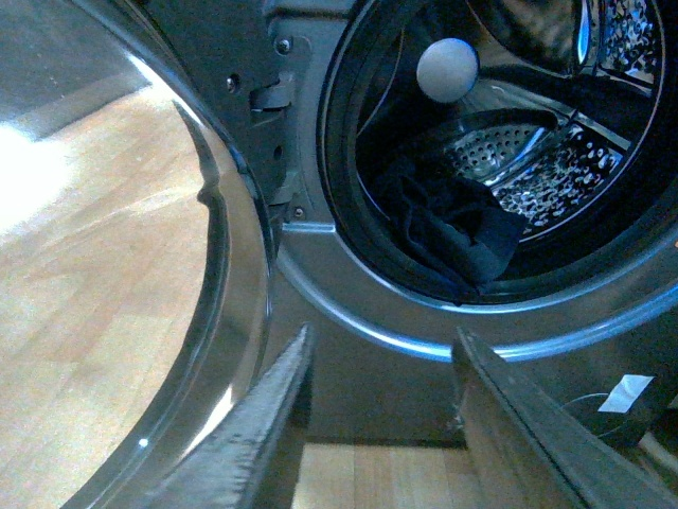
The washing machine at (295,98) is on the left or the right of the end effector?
left
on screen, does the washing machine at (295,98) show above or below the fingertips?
above
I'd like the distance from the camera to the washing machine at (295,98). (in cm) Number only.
34.5
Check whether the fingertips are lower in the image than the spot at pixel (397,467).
no
